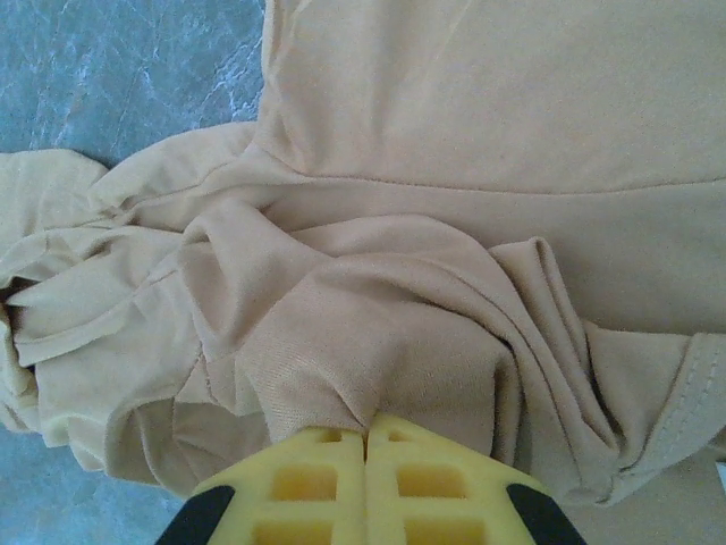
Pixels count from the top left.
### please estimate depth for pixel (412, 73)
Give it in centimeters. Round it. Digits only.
14

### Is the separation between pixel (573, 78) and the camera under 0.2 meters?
Yes

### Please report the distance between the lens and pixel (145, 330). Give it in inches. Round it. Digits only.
9

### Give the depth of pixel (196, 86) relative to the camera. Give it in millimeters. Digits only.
196

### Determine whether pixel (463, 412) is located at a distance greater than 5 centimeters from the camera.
Yes

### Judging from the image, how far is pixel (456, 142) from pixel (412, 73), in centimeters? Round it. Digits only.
3

